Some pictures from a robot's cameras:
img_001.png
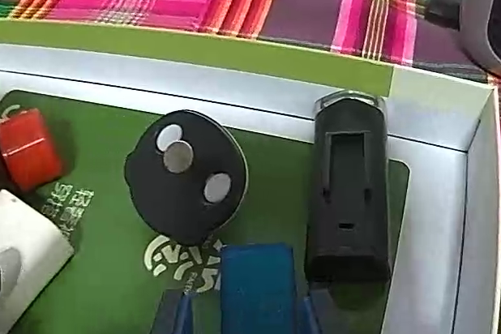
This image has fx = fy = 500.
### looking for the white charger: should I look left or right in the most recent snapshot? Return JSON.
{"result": "left"}

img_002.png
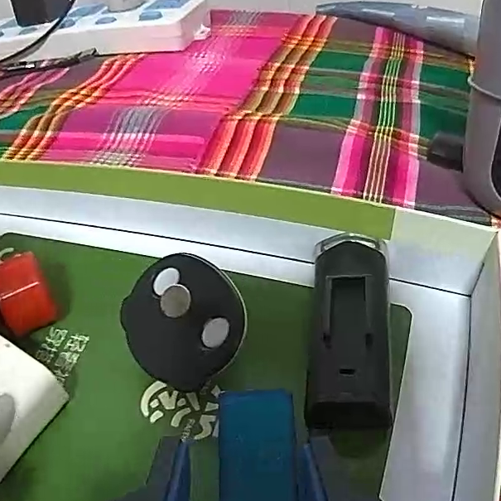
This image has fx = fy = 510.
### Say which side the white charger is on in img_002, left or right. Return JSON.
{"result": "left"}

